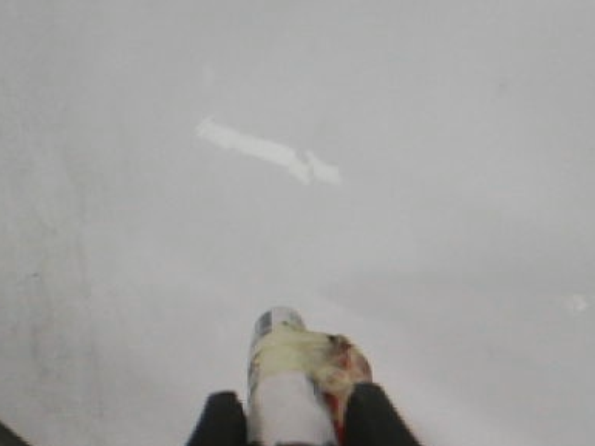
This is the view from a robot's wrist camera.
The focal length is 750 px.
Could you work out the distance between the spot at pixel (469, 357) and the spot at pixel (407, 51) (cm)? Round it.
10 cm
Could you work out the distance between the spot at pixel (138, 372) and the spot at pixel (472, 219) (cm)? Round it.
16 cm
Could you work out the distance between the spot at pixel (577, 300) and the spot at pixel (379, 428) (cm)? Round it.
14 cm
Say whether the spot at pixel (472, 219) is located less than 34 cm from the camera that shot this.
yes
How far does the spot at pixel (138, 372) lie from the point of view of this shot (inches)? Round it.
12 in
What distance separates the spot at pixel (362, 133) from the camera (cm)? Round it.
26 cm
